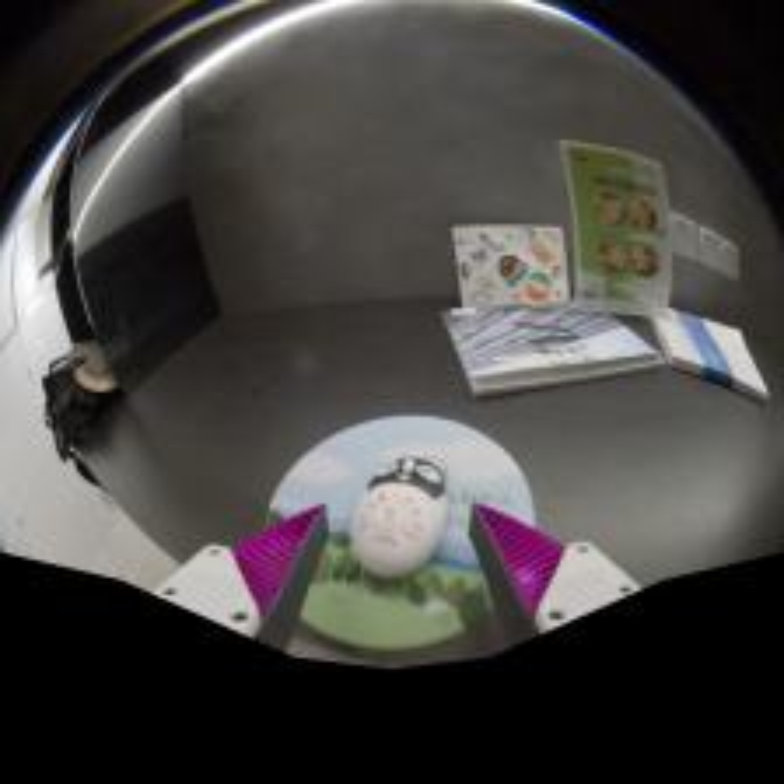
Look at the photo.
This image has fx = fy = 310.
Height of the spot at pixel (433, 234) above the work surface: 13.6 cm
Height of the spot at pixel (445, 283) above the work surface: 3.1 cm
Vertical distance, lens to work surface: 21.2 cm
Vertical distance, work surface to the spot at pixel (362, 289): 2.9 cm
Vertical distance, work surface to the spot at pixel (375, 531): 3.7 cm
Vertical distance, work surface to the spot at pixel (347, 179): 28.1 cm
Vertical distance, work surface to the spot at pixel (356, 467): 0.0 cm
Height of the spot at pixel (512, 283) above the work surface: 4.7 cm
